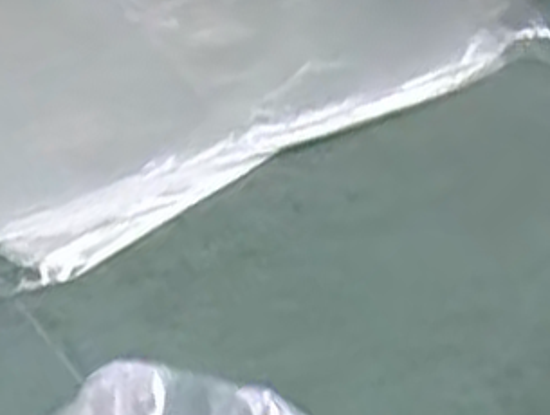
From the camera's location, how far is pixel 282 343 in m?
0.51

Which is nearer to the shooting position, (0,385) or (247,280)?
(0,385)

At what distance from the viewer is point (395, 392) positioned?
1.617ft

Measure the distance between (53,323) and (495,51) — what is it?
29.4cm

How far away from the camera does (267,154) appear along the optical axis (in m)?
0.60

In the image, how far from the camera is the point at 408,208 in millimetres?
584

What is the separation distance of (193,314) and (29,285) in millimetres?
68

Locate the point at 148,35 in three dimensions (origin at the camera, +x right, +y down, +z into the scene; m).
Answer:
(-0.064, -0.087, 0.645)

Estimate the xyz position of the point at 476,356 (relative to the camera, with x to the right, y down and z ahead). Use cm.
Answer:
(7.9, 5.8, 51.0)

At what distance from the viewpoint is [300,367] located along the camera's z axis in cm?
49.6

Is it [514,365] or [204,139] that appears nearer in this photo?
[514,365]

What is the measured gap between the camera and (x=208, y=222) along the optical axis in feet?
1.84

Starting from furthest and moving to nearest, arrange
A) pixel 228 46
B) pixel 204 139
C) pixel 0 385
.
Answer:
pixel 228 46
pixel 204 139
pixel 0 385

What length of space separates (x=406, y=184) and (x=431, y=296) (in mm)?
77

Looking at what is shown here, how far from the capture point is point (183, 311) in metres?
0.51

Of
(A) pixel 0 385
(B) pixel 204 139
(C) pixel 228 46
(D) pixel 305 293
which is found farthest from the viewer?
(C) pixel 228 46

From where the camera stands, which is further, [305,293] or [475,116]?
[475,116]

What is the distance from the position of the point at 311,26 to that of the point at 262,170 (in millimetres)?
115

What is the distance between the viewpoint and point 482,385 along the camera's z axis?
19.67 inches

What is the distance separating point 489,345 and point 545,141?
0.14 m

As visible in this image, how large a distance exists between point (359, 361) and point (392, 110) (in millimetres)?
172

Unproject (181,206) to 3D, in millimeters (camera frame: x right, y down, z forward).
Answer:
(-41, 0, 566)

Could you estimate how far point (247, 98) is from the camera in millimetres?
614
